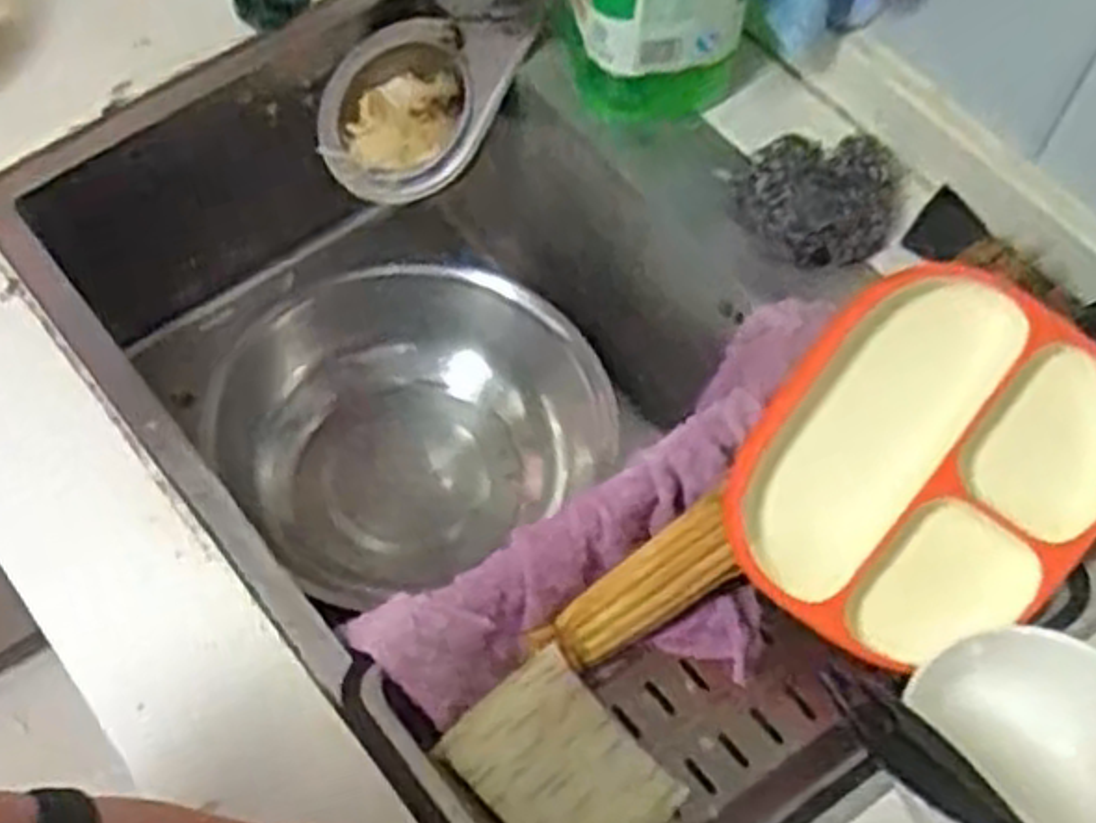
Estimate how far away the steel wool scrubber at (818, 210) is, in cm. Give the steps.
Endpoints: (731, 197), (904, 197)
Physical span ≈ 10.7 cm
Apparent span = 904 − 731 = 173 px
Focal length ≈ 1250 px
Distance from the camera = focal length × physical span ÷ apparent span = 1250 × 10.7 ÷ 173 = 77.3 cm
